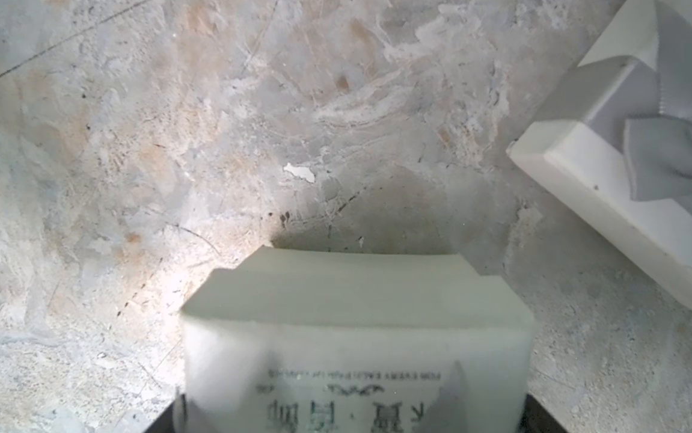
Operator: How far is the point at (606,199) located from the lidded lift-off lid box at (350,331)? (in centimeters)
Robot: 7.7 centimetres
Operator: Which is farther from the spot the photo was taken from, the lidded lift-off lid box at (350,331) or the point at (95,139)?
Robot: The point at (95,139)
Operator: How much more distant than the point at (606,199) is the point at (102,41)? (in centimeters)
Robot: 3.4 centimetres
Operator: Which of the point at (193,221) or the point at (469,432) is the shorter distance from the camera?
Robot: The point at (469,432)
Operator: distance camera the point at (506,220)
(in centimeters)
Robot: 14.8 centimetres
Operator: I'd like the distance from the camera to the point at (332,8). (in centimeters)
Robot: 13.8 centimetres
